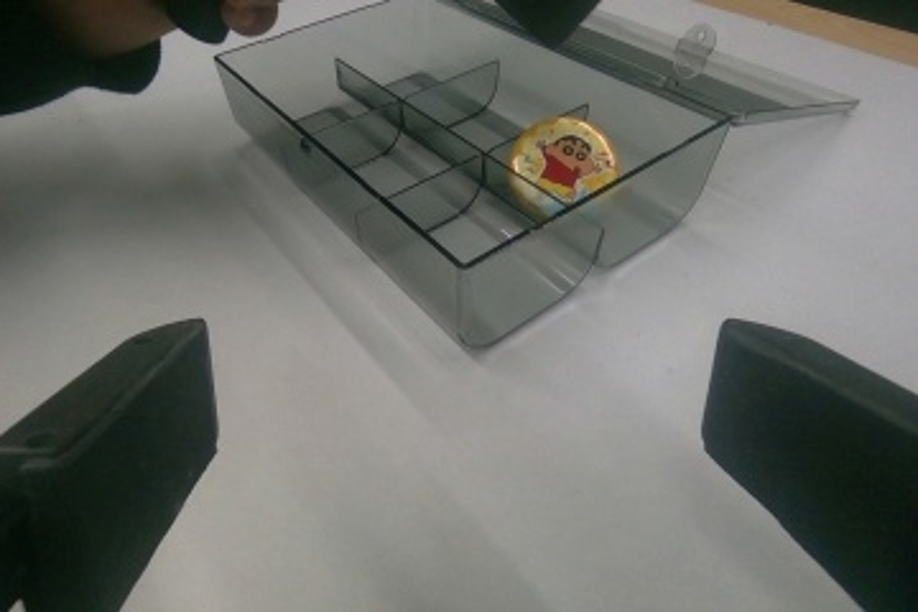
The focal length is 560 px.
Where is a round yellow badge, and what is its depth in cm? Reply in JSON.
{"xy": [564, 159], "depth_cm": 22.0}
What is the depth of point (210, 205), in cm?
25.2
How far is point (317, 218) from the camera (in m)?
0.241
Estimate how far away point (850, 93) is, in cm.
28.2
